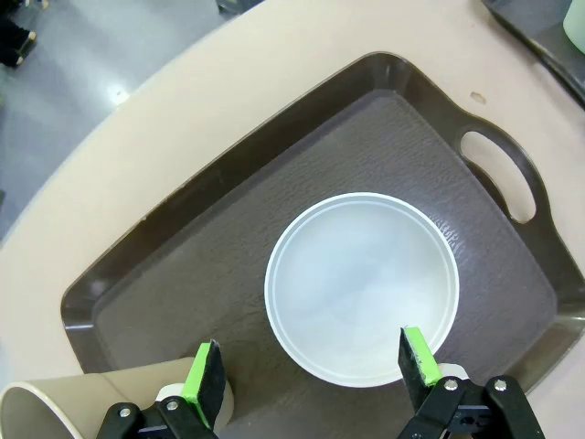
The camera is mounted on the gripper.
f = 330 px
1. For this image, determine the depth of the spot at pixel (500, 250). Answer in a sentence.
The spot at pixel (500, 250) sits about 8.8 inches away.
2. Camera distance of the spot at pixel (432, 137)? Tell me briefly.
9.8 inches or so.
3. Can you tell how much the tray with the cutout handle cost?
No, I can't tell the tray's price from the picture.
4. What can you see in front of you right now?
I see a brown tray on a pale table with a round white dish on it, a tan cup at the lower left, and my black gripper fingers with green tips at the bottom.
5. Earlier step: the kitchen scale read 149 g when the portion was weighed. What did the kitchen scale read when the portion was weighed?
149 g
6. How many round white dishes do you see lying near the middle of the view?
There is one round white dish.
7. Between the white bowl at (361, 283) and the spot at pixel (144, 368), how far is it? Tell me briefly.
About 6.2 inches apart.
